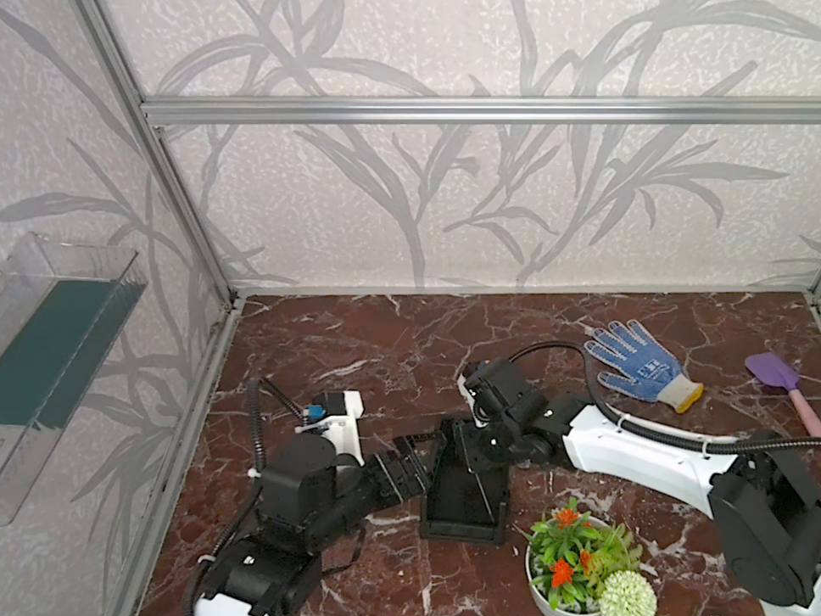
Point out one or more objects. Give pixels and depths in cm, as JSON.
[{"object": "black plastic bin", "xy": [465, 501], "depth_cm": 96.7}, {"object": "purple pink silicone spatula", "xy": [768, 366], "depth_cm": 111.2}, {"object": "blue dotted work glove", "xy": [650, 372], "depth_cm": 110.8}, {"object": "potted artificial flower plant", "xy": [581, 575], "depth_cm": 72.4}]
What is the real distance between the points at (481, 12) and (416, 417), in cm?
62.5
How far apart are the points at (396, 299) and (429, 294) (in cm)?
6.7
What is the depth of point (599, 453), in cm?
63.9
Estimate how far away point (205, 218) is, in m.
1.13
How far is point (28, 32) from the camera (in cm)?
75.8
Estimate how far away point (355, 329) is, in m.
1.19
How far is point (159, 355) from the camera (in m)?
1.06
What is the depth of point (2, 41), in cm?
72.5
